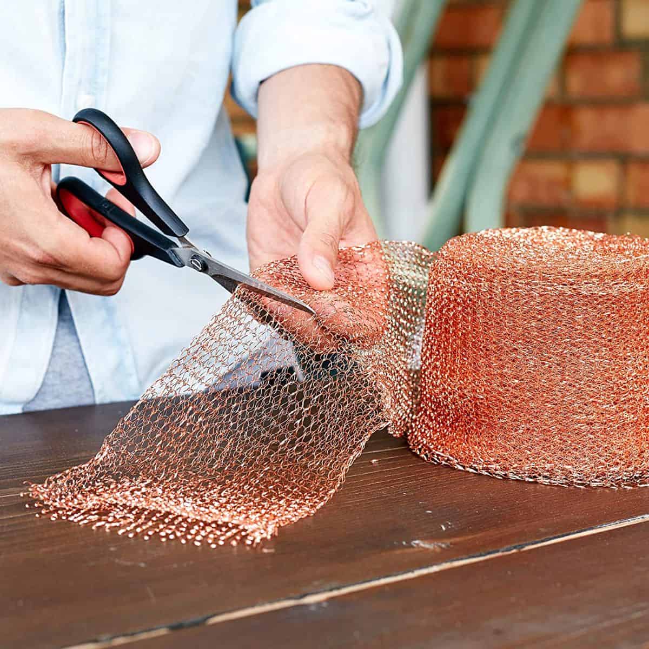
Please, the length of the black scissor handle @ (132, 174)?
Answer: 0.104 m.
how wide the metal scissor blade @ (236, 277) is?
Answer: 0.015 m.
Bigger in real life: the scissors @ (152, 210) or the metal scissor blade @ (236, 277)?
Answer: The scissors.
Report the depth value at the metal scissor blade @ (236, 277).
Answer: 0.860 m.
